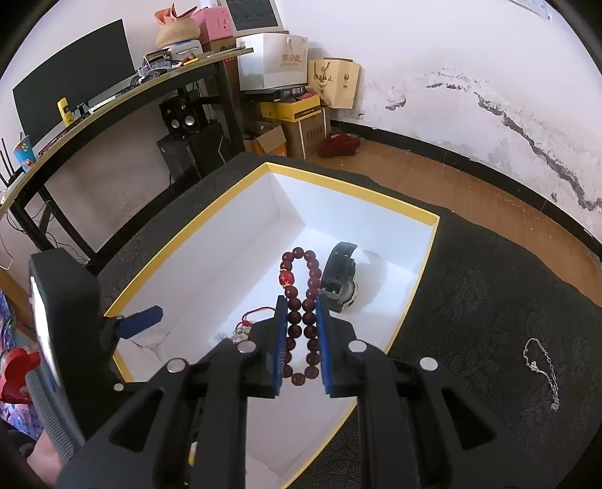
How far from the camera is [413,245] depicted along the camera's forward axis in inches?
10.01

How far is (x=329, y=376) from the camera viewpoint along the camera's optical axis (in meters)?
0.068

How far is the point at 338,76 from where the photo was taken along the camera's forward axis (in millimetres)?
1110

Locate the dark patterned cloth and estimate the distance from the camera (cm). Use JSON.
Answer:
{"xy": [489, 301], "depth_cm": 24.3}

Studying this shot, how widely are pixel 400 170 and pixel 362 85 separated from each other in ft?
2.069

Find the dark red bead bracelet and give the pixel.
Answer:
(301, 293)

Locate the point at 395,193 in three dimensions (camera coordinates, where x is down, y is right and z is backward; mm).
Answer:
(-101, 178, -411)

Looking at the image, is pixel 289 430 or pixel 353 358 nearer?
pixel 353 358

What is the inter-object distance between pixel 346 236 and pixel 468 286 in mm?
197

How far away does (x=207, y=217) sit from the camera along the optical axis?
0.266 metres

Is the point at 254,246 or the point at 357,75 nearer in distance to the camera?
the point at 254,246

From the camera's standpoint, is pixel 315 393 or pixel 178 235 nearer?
pixel 315 393

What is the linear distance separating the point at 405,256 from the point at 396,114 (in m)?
1.364

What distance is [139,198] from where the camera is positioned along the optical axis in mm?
1075

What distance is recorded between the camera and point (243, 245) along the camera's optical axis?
0.342 m

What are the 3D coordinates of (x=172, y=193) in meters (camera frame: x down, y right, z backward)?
(-0.330, -0.802, -1.238)

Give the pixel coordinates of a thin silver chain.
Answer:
(542, 369)

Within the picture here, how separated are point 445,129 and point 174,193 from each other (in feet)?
5.628

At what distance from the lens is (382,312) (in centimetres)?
26.2

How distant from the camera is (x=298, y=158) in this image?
4.388 ft
